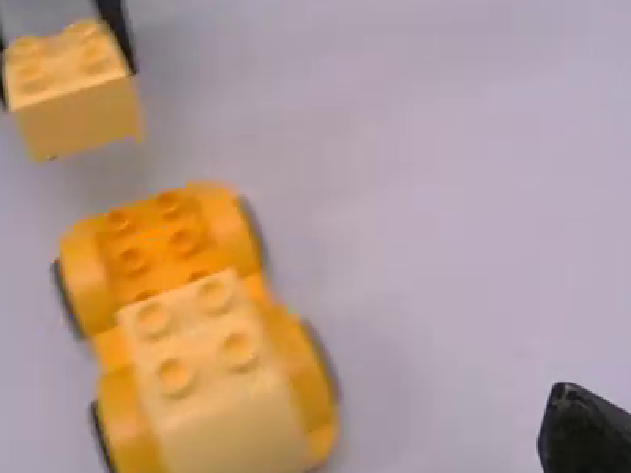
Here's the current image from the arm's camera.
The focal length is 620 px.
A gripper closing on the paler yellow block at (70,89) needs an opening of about 32 mm.
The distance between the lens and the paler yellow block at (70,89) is 158 mm.
